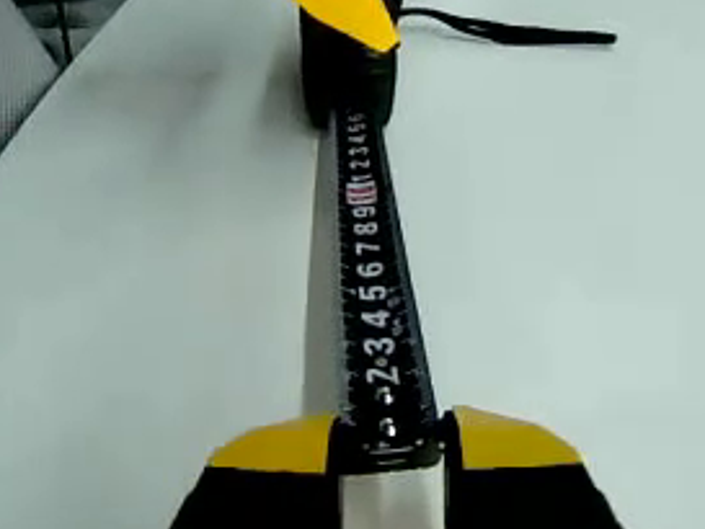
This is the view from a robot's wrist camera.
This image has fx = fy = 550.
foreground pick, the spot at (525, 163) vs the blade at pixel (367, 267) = The blade at pixel (367, 267).
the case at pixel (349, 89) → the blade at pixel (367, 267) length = 11.3 centimetres.
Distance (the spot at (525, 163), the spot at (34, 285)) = 22.8 centimetres.
